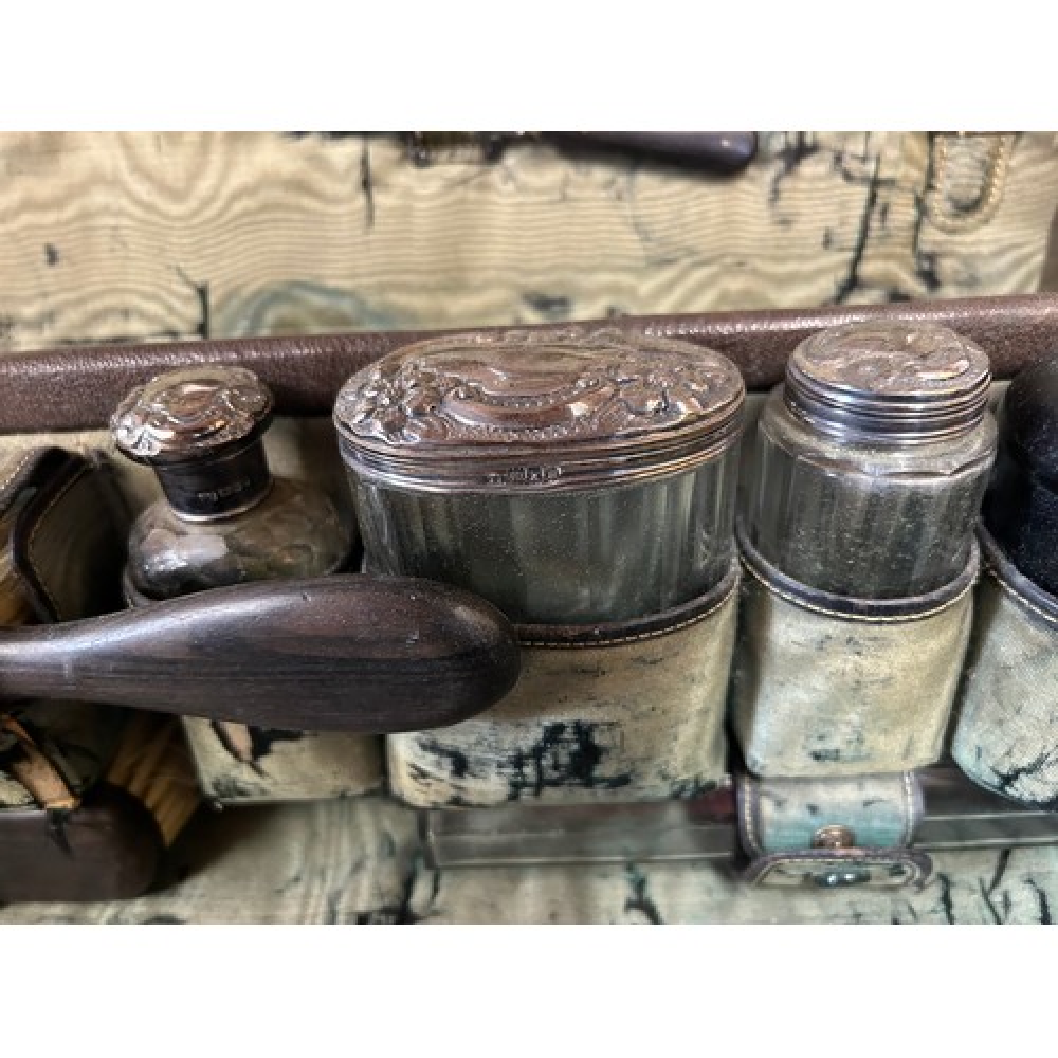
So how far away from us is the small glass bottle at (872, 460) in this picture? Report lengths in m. 0.298
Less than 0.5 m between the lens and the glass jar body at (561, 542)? Yes.
